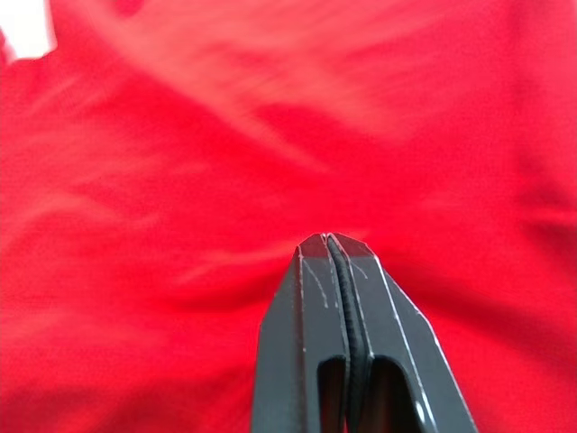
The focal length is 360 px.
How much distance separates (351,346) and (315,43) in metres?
0.18

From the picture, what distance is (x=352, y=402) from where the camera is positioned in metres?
0.06

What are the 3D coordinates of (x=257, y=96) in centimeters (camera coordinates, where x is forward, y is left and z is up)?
(17.3, 1.5, 5.8)

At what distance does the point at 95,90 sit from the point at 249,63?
8.8 cm

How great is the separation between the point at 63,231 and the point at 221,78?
10.5 cm

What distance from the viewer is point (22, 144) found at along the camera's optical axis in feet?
0.60

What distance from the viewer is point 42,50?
219mm

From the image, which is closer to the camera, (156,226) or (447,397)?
(447,397)

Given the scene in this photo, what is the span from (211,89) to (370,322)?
0.16 metres

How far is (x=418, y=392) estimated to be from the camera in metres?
0.05

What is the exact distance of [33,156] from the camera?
0.580 ft

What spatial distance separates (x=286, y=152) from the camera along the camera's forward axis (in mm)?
149

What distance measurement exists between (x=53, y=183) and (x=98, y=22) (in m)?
0.12

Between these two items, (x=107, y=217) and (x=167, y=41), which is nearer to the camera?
(x=107, y=217)

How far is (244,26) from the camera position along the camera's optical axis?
0.684ft

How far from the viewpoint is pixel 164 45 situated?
0.21 meters

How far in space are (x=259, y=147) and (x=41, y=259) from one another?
0.10 metres

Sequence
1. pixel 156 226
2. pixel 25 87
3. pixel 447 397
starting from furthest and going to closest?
pixel 25 87 → pixel 156 226 → pixel 447 397

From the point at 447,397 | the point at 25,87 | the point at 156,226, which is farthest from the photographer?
the point at 25,87

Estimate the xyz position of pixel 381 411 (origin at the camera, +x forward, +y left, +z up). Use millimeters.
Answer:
(60, -16, -33)

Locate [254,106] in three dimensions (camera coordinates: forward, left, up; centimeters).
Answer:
(16.8, 1.6, 5.1)

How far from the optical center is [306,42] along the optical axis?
19.4 centimetres
